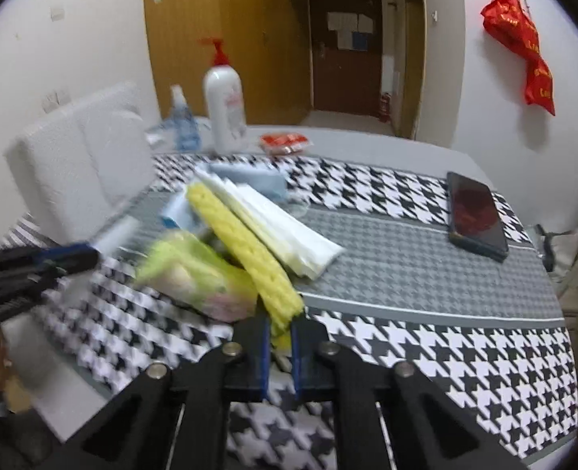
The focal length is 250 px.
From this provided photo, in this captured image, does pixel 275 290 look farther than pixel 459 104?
No

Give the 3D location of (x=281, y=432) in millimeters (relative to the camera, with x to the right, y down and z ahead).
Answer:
(-3, 111, 106)

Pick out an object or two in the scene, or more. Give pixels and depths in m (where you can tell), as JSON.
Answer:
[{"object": "tabletop", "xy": [419, 277], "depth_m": 0.186}, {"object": "yellow sponge", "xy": [245, 253]}]

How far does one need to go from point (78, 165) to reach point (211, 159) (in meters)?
0.222

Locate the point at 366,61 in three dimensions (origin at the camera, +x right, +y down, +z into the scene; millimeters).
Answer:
(1143, -2506, 2789)

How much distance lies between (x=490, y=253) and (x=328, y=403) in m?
0.216

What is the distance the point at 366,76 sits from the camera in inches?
116.22

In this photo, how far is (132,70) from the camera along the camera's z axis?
106.6 cm

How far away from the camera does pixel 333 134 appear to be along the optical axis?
0.449 m

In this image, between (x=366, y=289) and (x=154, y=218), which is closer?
(x=366, y=289)

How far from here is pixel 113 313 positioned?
163mm

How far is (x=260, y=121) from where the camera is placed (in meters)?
1.806

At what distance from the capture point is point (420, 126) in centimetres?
160.5

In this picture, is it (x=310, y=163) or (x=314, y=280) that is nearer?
(x=314, y=280)

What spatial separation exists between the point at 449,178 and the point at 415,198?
0.274 ft

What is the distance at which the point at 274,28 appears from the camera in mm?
1635

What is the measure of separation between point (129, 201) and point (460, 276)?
398 millimetres

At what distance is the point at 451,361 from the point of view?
127 millimetres
